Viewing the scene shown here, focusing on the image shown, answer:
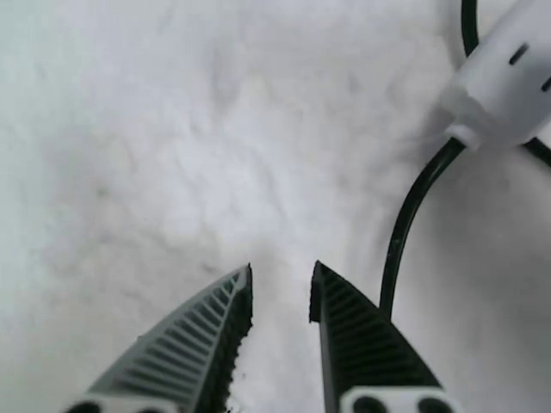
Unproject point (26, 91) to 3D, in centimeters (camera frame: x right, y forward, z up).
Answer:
(-9.9, 16.2, 4.5)

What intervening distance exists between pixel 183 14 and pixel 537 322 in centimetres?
16.4

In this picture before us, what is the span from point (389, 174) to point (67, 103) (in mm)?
128

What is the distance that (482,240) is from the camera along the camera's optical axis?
0.429 ft

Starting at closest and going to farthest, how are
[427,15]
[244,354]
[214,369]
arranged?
[214,369] → [427,15] → [244,354]

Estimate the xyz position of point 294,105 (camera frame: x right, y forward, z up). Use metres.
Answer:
(0.010, 0.140, 0.034)

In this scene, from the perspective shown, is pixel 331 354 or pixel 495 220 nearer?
pixel 331 354

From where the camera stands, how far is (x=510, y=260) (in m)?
0.130

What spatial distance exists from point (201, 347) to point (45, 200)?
10.8 centimetres

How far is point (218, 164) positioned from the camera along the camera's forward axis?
14.7 cm

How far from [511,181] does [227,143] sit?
9.7cm

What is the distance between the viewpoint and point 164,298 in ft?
0.507

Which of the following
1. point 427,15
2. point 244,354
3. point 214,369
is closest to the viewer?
point 214,369

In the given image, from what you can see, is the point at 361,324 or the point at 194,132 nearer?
the point at 361,324

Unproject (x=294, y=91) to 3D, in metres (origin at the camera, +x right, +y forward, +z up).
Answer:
(0.010, 0.139, 0.039)

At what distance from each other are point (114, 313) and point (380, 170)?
11.8 cm

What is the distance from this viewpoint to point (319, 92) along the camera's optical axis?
138 mm

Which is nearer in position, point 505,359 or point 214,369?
point 214,369

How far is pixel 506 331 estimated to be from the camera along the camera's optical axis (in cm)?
13.2

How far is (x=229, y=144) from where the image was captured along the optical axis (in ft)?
0.478

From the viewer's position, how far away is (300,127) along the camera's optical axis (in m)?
0.140

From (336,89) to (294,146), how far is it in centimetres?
2.4

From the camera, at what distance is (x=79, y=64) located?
156mm
